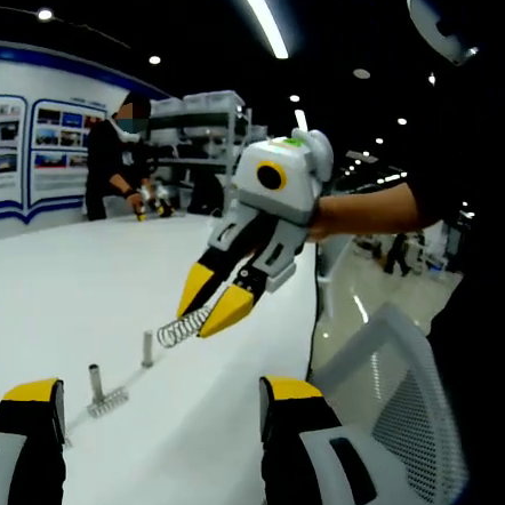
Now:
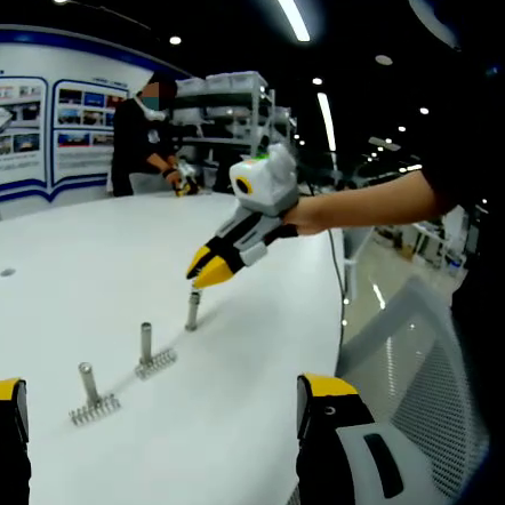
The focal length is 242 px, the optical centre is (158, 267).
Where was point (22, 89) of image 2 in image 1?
[2, 108]
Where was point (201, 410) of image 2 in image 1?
[158, 446]
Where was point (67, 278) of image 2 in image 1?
[34, 309]
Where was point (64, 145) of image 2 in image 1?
[41, 166]
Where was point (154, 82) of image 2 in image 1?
[129, 103]
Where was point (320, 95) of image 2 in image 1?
[297, 112]
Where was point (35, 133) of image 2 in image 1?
[13, 153]
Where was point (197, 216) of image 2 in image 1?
[172, 239]
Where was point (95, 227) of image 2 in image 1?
[65, 254]
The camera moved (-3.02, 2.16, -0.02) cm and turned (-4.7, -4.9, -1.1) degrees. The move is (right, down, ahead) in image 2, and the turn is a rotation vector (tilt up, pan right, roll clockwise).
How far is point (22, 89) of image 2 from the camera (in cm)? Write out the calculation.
In image 1: (2, 108)
Lens distortion: too large to triangulate
Depth by eye ≈ 145.8 cm
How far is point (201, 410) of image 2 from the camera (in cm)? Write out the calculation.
In image 1: (158, 446)
Lens distortion: too large to triangulate
Depth by eye ≈ 21.4 cm
